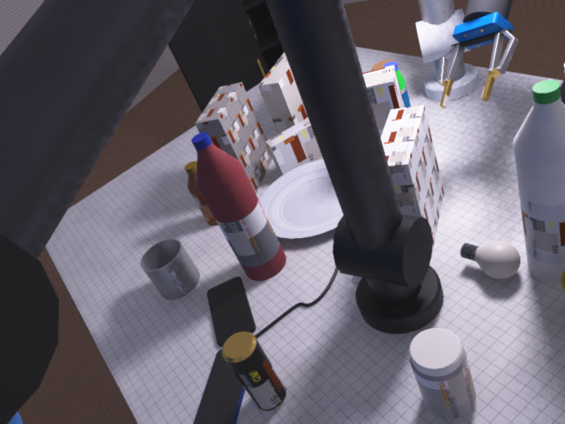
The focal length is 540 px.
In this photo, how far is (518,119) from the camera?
1157 mm

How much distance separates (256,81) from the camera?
2542 millimetres

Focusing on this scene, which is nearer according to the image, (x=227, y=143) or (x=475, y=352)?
(x=475, y=352)

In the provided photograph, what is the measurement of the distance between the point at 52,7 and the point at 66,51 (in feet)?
0.121

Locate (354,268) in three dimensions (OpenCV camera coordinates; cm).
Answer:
(10.7, 8.4, 80.7)

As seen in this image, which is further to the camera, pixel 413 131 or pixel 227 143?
pixel 227 143

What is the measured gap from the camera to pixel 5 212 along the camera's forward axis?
277 mm

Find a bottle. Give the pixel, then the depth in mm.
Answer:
(553,184), 707 mm

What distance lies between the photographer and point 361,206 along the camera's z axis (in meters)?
0.728

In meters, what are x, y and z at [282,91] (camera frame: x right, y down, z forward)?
(-0.001, -0.280, 1.256)

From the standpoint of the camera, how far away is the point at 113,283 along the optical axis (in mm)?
1221

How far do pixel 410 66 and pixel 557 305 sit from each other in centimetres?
90.6

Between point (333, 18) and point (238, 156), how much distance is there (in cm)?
66.7

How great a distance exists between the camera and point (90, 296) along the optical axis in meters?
1.213

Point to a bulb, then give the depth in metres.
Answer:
(493, 258), 0.829 metres

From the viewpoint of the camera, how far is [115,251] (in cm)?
132.1

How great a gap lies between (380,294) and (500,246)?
7.78 inches

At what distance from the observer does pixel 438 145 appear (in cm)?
118.8
